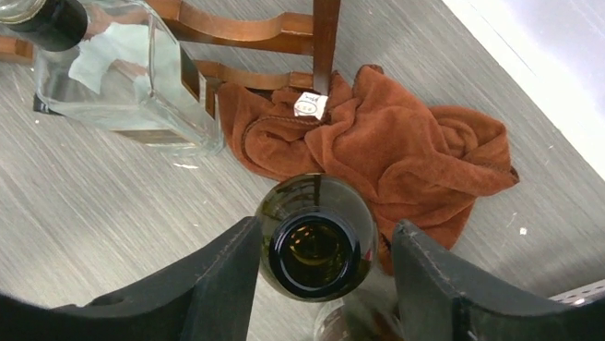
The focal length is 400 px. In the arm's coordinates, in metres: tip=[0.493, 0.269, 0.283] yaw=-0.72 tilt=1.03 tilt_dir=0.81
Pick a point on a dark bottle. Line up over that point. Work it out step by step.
Dark bottle: at (318, 227)
Spot straight below the gripper: (323, 225)
Offset right in the picture ≈ -0.003 m
Offset up in the picture ≈ -0.001 m
Picture right, in the arm's axes = (cos(yaw), sin(yaw)) = (cos(-0.72), sin(-0.72)) = (0.752, -0.659)
Picture up, in the arm's axes = (-sin(yaw), cos(yaw)) = (0.659, 0.752)
Move = offset right · picture right + offset up · picture up = -0.003 · (0.752, -0.659) + (-0.001) · (0.659, 0.752) = (-0.003, 0.001) m
Goal = tip + move = (0.493, 0.269) + (-0.003, 0.001) = (0.490, 0.270) m
Length of the move = √((-0.003)² + 0.001²) = 0.003 m
Lined up before moving (within 0.02 m)? 0.003 < 0.02, so yes
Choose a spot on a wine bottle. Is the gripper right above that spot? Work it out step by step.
Wine bottle: at (120, 79)
Spot straight below the gripper: (323, 225)
Offset right in the picture ≈ -0.108 m
Offset up in the picture ≈ 0.081 m
Picture right, in the arm's axes = (cos(yaw), sin(yaw)) = (cos(-0.72), sin(-0.72)) = (0.752, -0.659)
Picture up, in the arm's axes = (-sin(yaw), cos(yaw)) = (0.659, 0.752)
Move = offset right · picture right + offset up · picture up = -0.108 · (0.752, -0.659) + 0.081 · (0.659, 0.752) = (-0.028, 0.132) m
Goal = tip + move = (0.493, 0.269) + (-0.028, 0.132) = (0.465, 0.401) m
Length of the move = √((-0.028)² + 0.132²) = 0.135 m
Lined up (within 0.02 m)? 0.135 ≥ 0.02, so no
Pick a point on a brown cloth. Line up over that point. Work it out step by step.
Brown cloth: at (421, 158)
Spot straight below the gripper: (323, 225)
Offset right in the picture ≈ 0.101 m
Offset up in the picture ≈ 0.067 m
Picture right, in the arm's axes = (cos(yaw), sin(yaw)) = (cos(-0.72), sin(-0.72)) = (0.752, -0.659)
Picture up, in the arm's axes = (-sin(yaw), cos(yaw)) = (0.659, 0.752)
Move = offset right · picture right + offset up · picture up = 0.101 · (0.752, -0.659) + 0.067 · (0.659, 0.752) = (0.120, -0.016) m
Goal = tip + move = (0.493, 0.269) + (0.120, -0.016) = (0.613, 0.253) m
Length of the move = √(0.120² + (-0.016)²) = 0.121 m
Lined up before moving (within 0.02 m)? 0.121 ≥ 0.02, so no
